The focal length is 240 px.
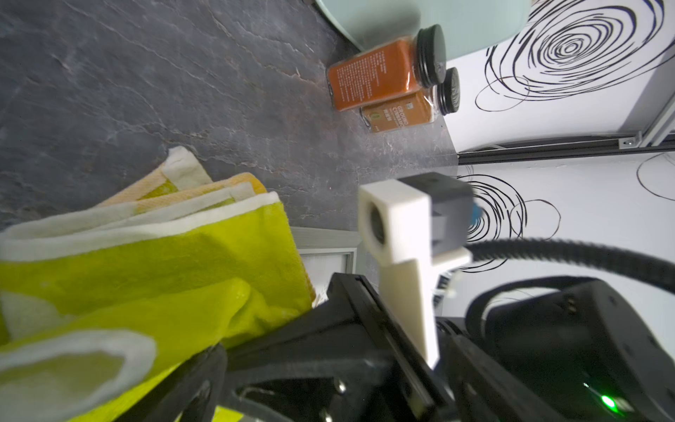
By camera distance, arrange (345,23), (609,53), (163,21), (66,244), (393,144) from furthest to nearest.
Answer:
(609,53)
(393,144)
(345,23)
(163,21)
(66,244)

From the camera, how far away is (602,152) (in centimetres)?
63.9

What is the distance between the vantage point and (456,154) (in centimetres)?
73.6

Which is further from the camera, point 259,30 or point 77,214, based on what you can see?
point 259,30

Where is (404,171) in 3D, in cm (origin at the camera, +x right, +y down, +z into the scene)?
(12.1, -6.8, 41.3)

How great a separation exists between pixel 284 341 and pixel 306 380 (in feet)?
0.08

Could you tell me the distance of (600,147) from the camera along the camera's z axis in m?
0.64

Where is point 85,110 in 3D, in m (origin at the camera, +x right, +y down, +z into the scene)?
(-0.115, -0.044, 0.108)

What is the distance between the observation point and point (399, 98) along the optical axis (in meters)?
0.26

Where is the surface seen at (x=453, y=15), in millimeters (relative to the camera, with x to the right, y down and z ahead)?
(104, -163, 207)

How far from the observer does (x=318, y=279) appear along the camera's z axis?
24.4 cm

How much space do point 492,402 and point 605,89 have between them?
744 mm

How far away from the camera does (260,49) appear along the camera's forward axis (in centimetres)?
17.7

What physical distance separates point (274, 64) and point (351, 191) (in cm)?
14.8

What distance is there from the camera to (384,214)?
91 millimetres

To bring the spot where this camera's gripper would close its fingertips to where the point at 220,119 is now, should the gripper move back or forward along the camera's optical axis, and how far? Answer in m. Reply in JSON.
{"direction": "forward", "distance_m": 0.062}

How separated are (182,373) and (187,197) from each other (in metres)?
0.09

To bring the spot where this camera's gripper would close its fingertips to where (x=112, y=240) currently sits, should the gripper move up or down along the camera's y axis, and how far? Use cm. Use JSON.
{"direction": "up", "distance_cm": 3.9}

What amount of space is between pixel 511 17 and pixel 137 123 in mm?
306

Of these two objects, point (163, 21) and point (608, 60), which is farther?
point (608, 60)

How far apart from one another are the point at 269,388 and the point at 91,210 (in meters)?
0.11

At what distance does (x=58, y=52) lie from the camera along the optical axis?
101mm

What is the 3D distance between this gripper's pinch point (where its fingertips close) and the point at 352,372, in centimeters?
2.0

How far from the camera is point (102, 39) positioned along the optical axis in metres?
0.11

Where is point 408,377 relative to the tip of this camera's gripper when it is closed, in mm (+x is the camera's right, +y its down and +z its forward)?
(31, 15, 4)

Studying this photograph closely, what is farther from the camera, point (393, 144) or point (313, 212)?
point (393, 144)

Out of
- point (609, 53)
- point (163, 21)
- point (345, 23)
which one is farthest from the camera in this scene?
point (609, 53)
